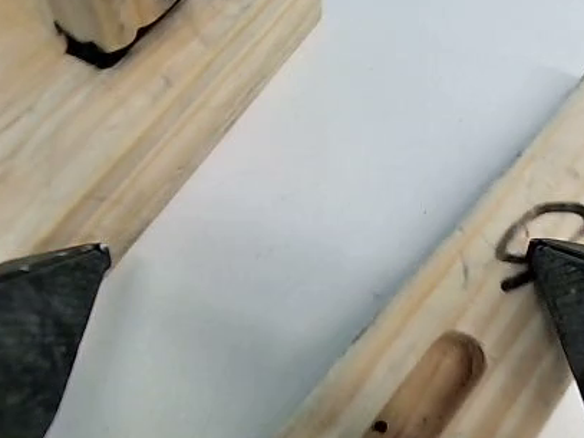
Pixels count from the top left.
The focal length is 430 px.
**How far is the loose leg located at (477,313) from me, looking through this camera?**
0.092 m

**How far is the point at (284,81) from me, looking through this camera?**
0.139 m

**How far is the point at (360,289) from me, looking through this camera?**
0.110 m

